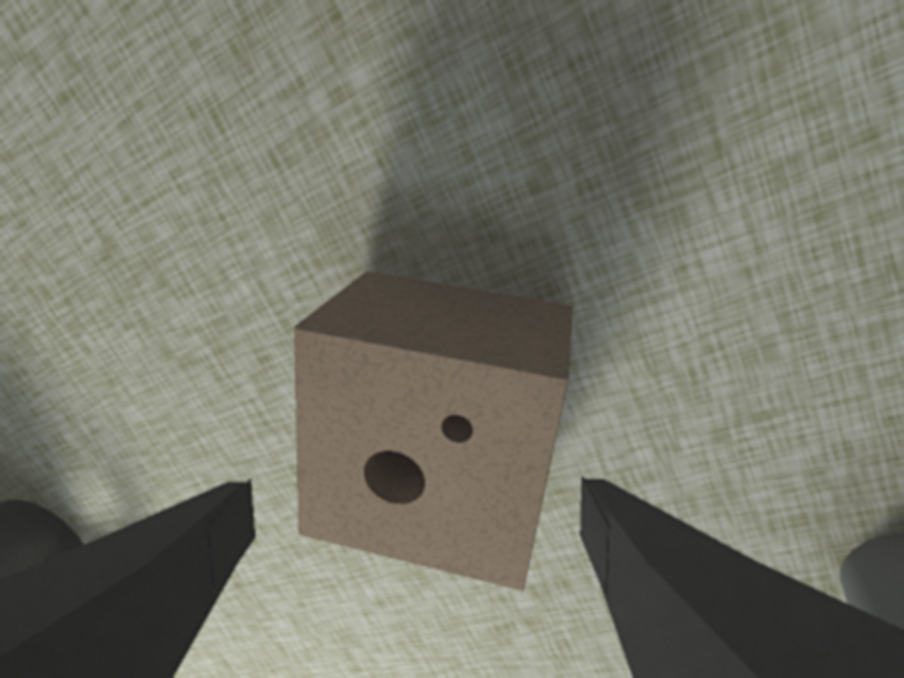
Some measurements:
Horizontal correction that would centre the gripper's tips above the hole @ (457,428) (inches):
0.1
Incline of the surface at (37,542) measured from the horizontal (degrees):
81
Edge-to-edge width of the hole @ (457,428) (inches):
0.4
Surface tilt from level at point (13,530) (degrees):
81
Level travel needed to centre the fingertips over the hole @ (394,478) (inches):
1.0
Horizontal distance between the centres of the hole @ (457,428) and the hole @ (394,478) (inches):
1.1
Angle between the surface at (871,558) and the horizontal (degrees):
81
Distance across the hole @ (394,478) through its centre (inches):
0.8
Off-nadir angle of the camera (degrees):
26
